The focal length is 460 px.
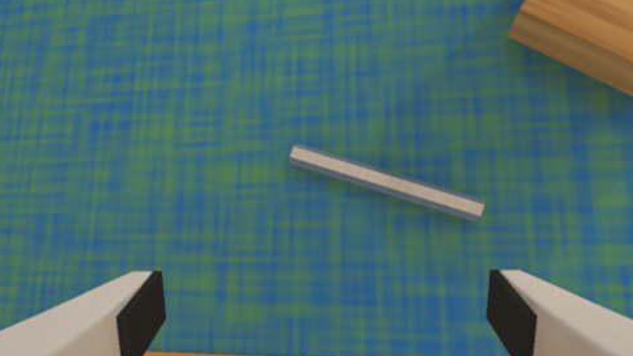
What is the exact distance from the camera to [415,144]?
0.170 meters

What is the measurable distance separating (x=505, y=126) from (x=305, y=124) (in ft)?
0.245

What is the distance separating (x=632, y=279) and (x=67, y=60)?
9.41 inches

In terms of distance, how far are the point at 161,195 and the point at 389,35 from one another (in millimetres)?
112

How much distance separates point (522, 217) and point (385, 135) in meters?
0.056

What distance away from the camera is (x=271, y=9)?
0.624 ft

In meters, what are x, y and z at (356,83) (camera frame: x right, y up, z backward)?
(0.016, 0.037, -0.178)

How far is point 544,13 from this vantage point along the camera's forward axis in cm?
14.7

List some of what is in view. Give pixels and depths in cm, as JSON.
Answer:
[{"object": "block", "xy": [624, 5], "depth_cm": 14.2}]

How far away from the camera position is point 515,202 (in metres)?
0.160

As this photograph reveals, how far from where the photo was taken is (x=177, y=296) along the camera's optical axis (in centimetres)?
17.8

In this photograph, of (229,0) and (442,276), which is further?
(229,0)

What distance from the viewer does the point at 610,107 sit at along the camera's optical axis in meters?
0.160

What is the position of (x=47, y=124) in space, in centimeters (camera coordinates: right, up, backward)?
(-11.9, 2.3, -20.2)

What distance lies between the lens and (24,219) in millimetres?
196

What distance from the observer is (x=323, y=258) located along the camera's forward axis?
0.170m
